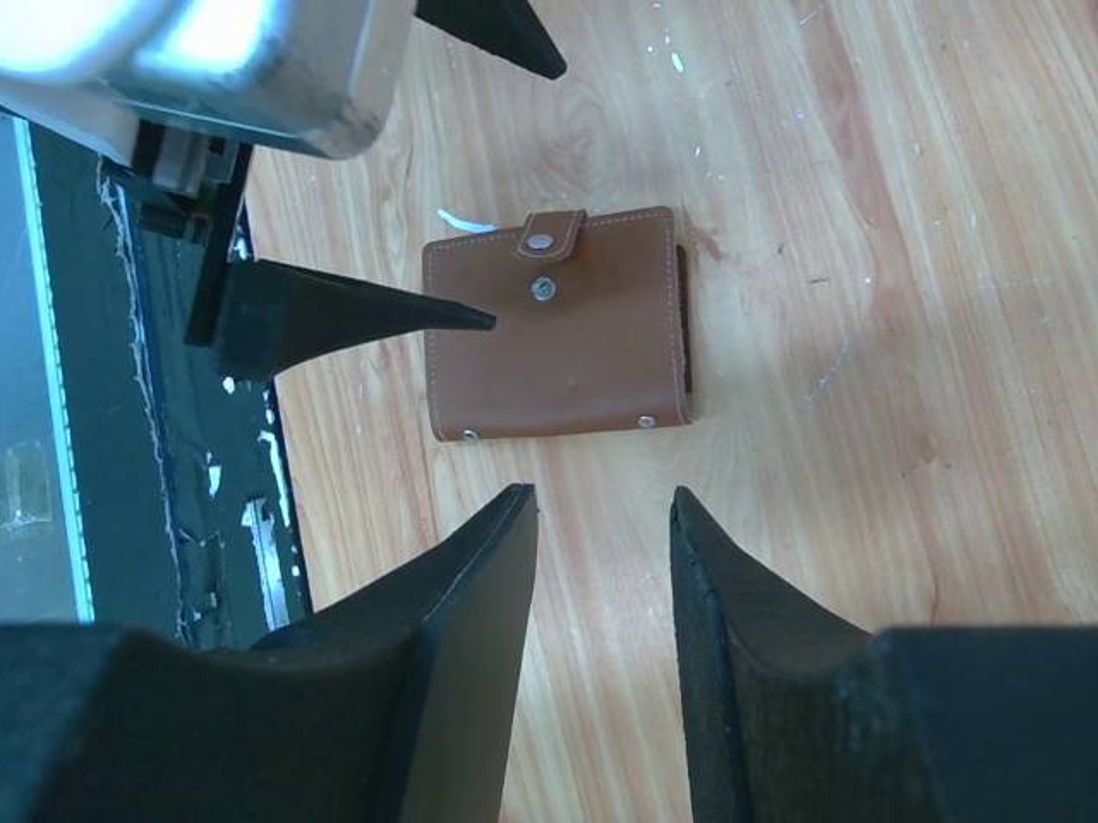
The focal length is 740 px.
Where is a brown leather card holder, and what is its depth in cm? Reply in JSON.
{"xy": [575, 369], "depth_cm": 27.8}
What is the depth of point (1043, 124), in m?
0.253
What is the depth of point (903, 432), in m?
0.259
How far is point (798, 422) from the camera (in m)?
0.269
